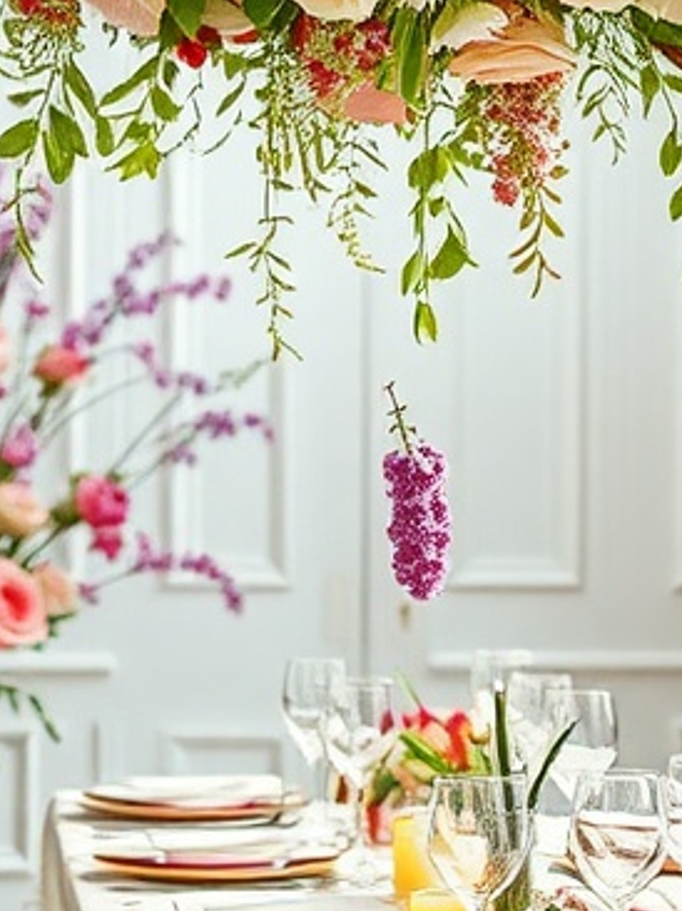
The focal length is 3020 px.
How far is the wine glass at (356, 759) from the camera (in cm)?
350.8
